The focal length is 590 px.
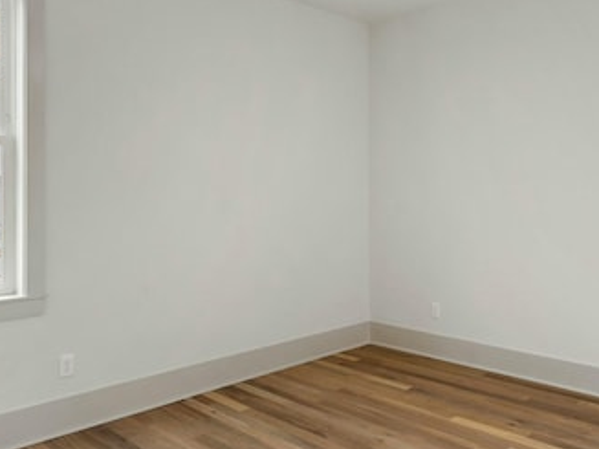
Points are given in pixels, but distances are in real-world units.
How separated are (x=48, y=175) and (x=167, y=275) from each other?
3.04 ft

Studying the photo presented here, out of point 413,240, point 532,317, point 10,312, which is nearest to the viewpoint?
point 10,312

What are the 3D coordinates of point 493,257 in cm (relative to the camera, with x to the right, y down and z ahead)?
(141, 24, 413)

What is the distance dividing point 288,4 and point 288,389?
9.07ft

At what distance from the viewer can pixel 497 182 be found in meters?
4.09

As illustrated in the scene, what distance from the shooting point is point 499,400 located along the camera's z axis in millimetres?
3597

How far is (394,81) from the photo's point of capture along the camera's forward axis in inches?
188

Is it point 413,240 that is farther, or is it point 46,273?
point 413,240

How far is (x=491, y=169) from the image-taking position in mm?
4115

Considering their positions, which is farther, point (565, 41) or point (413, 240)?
point (413, 240)

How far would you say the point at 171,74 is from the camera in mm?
3814

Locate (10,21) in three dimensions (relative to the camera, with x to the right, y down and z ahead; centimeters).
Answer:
(-152, -109, 332)

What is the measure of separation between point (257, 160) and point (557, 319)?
2.35m

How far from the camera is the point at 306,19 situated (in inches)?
178

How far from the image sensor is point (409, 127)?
4.68m

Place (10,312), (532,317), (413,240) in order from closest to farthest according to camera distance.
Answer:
1. (10,312)
2. (532,317)
3. (413,240)

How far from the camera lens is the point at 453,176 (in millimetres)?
4380

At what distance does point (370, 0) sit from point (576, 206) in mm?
2149

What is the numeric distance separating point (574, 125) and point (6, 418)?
364 cm

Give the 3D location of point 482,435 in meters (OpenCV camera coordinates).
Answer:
(0.99, 1.12, 3.12)

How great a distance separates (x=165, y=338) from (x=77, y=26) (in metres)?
1.91

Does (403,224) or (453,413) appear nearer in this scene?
(453,413)

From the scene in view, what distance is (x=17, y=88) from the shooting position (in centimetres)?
333
